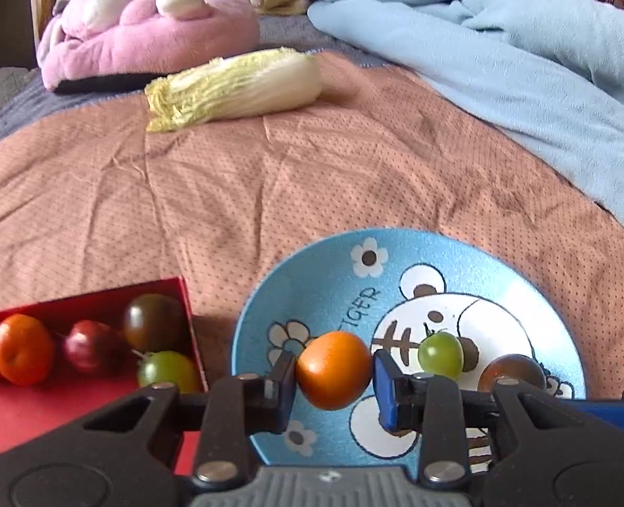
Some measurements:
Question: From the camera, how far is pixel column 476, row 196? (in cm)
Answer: 34.3 cm

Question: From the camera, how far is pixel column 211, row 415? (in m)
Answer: 0.079 m

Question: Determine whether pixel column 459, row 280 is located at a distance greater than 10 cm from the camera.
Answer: yes

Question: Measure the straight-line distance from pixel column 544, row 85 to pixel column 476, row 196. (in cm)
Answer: 20.5 cm

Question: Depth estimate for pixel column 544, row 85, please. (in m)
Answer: 0.384 m

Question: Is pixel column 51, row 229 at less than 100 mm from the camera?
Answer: no

